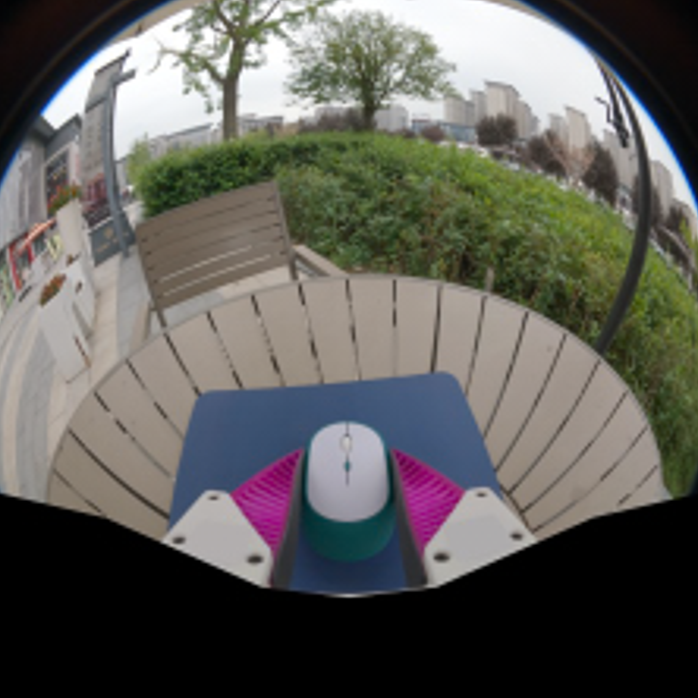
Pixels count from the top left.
Of pixel (x=306, y=259) and pixel (x=152, y=161), the one nearer the lens is pixel (x=306, y=259).
Pixel (x=337, y=205) is at a depth of one hundred ninety-one centimetres.
In the comparison between pixel (x=558, y=479) and pixel (x=416, y=193), the closer to the camera is pixel (x=558, y=479).
In camera coordinates, pixel (x=249, y=177) has a depth of two hundred fifty-three centimetres.
The camera is separated from pixel (x=209, y=407) by twenty-four centimetres.
distance from pixel (x=558, y=479) to pixel (x=337, y=205) is roughly two hundred fourteen centimetres
